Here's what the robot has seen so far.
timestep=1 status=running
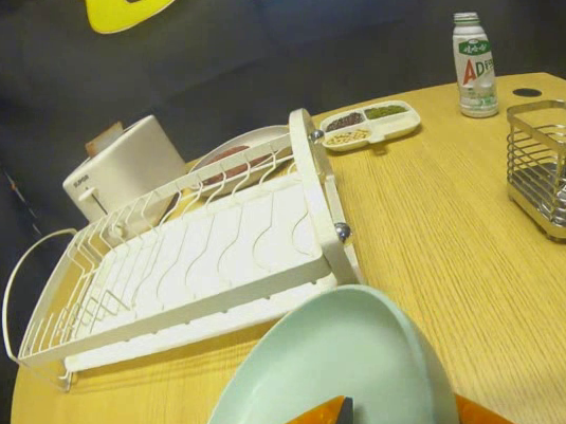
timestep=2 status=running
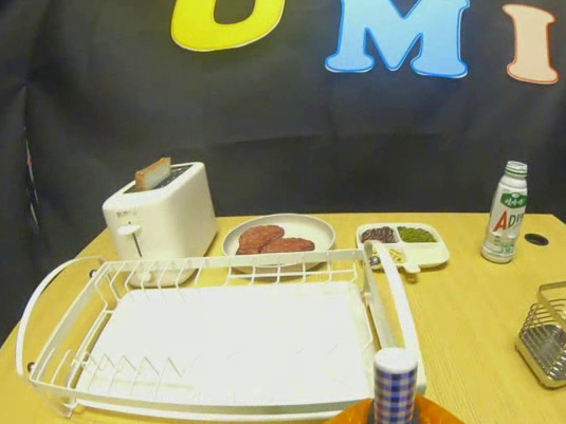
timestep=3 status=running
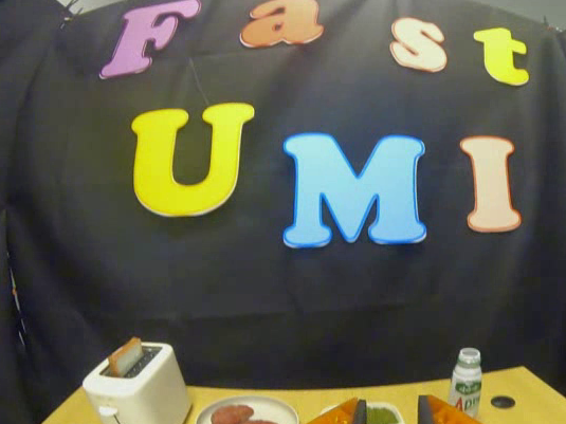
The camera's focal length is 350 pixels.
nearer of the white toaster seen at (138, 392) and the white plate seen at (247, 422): The white toaster.
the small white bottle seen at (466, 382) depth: 15.9 in.
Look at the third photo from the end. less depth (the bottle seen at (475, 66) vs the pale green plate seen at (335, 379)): The pale green plate.
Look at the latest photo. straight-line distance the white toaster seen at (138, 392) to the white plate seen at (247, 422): 8.6 in.
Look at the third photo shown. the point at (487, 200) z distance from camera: 31.8 in.
